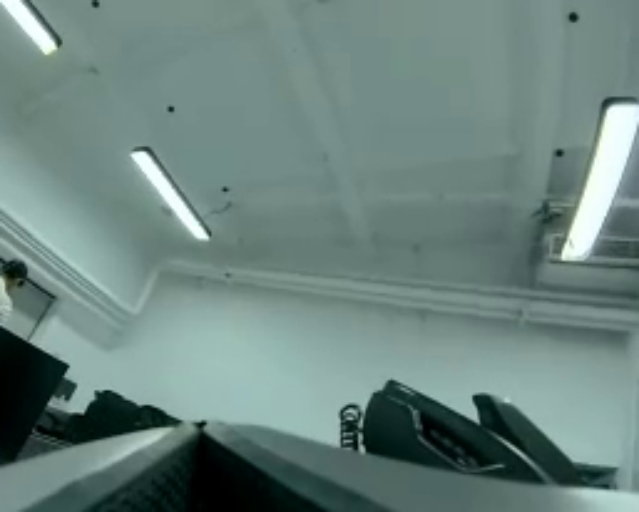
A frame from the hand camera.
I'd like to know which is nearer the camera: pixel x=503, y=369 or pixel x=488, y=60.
Comparing pixel x=503, y=369 and pixel x=488, y=60, the smaller distance from the camera belongs to pixel x=488, y=60.
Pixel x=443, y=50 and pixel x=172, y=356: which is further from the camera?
Between pixel x=443, y=50 and pixel x=172, y=356, the more distant from the lens is pixel x=172, y=356.
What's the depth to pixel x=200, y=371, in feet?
From the lens, pixel x=200, y=371 is about 12.2 feet away.
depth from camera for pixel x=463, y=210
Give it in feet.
From where the picture was taken, pixel x=463, y=210 is about 11.0 feet away.
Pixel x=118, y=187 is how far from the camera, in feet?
The distance from the camera to pixel x=118, y=187 is 12.4 feet.
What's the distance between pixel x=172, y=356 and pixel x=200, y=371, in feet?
The distance separating pixel x=172, y=356 and pixel x=200, y=371 is roughly 1.3 feet.
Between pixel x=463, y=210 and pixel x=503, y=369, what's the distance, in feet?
The 3D distance between pixel x=463, y=210 and pixel x=503, y=369 comes to 4.6 feet.
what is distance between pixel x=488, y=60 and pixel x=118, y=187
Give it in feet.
The real-world distance between pixel x=488, y=60 and pixel x=118, y=187 is approximately 12.2 feet.
